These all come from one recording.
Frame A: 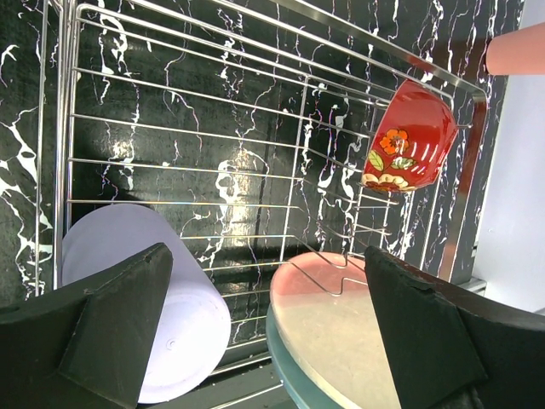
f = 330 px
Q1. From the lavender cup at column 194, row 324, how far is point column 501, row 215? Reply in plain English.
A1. About 77cm.

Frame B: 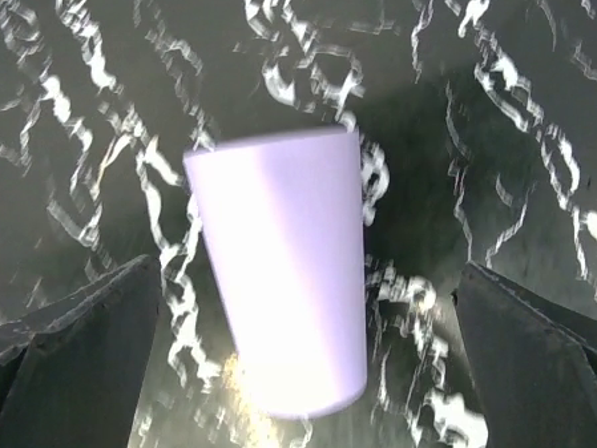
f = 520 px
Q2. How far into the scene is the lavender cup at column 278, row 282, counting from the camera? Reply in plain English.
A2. The depth is 23cm.

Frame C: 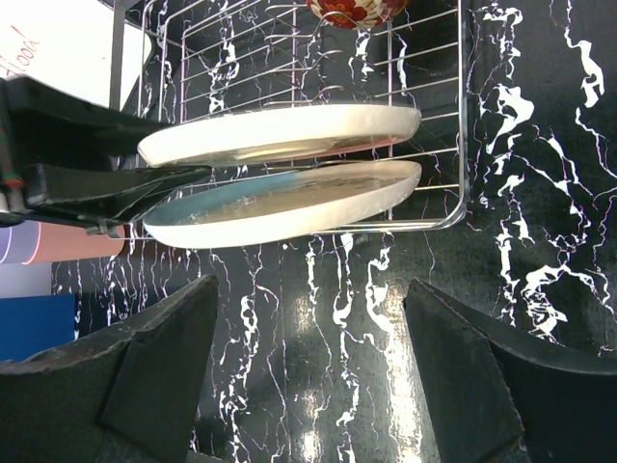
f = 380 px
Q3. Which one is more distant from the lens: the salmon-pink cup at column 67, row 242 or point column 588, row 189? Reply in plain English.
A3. I think the salmon-pink cup at column 67, row 242.

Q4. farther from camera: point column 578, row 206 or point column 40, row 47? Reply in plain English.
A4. I'd go with point column 40, row 47.

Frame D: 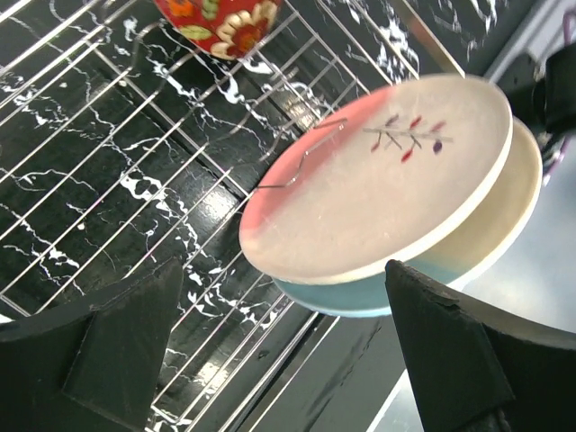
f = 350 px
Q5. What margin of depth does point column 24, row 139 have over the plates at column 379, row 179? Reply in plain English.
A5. Depth difference is 6cm.

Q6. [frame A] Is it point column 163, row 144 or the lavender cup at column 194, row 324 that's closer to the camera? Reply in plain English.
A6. Should be the lavender cup at column 194, row 324.

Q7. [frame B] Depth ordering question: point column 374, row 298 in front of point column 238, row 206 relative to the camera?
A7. no

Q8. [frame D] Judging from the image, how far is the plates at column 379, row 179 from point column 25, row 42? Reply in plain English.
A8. Approximately 32cm.

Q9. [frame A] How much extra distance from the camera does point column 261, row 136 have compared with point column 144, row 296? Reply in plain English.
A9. 22cm more distance.

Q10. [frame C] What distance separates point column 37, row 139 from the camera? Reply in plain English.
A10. Looks like 22cm.

